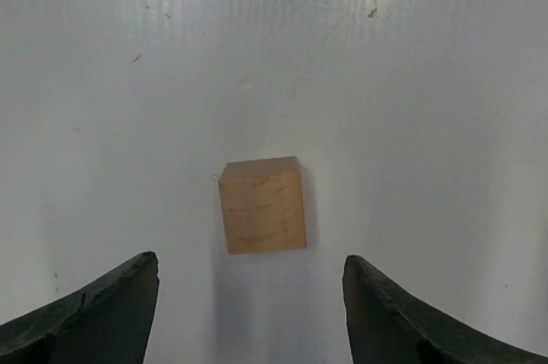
the small light-brown wooden cube distance from viewpoint:
0.17 m
